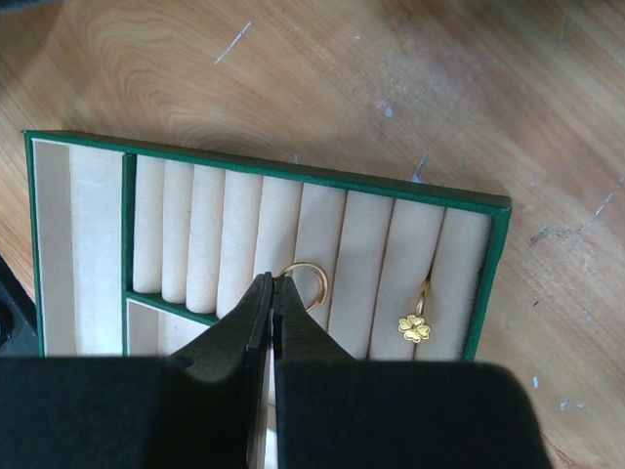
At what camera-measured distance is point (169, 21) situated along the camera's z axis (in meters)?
0.179

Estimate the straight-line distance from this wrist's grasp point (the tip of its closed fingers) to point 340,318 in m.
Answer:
0.026

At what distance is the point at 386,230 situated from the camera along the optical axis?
0.141 meters

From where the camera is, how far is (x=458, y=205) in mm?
126

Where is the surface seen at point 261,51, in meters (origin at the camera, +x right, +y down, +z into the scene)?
(-0.020, -0.073, 0.165)

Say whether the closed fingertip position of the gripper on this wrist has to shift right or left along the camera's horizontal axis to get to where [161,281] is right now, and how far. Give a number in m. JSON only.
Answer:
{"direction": "left", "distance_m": 0.056}

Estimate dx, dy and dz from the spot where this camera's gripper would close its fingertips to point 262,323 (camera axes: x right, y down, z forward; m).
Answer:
(0.002, 0.002, -0.051)

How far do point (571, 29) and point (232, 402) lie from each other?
0.458 feet

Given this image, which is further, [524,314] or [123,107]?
[123,107]

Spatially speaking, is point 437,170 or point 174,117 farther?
point 174,117

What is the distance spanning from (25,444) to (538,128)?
0.481ft

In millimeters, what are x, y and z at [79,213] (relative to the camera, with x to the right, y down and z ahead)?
(-125, -11, 218)

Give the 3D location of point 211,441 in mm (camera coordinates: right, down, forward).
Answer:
(-13, 26, 51)

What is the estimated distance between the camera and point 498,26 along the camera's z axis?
0.132 m

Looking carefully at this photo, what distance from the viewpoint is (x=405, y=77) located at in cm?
14.6

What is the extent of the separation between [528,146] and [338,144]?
6.4 centimetres

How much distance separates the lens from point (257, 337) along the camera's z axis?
8.9 centimetres

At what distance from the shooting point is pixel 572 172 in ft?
0.434

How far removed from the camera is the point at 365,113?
0.153m

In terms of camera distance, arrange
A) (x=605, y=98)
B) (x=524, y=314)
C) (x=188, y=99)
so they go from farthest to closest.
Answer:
(x=188, y=99), (x=524, y=314), (x=605, y=98)

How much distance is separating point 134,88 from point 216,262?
3.74 inches

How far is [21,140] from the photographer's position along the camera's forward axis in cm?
23.4

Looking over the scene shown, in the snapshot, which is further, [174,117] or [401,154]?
[174,117]

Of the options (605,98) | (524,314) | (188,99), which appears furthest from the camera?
(188,99)

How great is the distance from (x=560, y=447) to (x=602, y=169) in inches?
3.77

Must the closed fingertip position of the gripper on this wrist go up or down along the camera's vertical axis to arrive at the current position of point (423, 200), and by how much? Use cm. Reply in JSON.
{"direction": "up", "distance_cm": 2.9}
